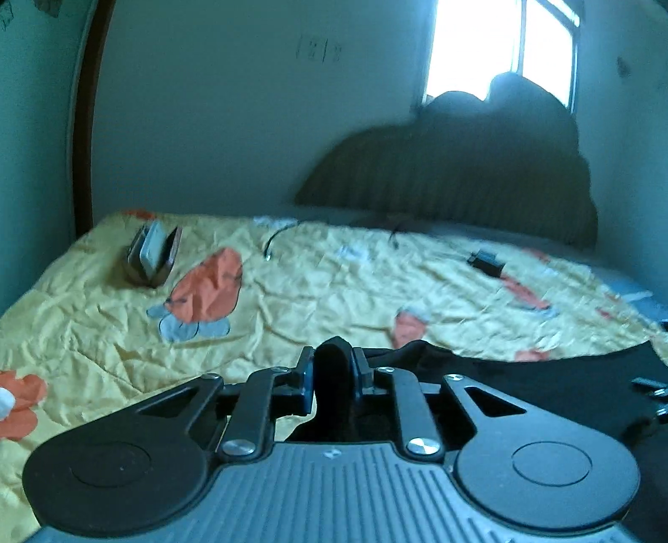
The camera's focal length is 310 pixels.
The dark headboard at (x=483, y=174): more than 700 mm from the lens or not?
Yes.

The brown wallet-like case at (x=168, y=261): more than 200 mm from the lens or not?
Yes.

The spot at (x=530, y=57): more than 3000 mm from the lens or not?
No.

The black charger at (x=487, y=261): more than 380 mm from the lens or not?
Yes.

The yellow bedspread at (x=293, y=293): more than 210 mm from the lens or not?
Yes.

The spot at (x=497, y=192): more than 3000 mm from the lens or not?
No.

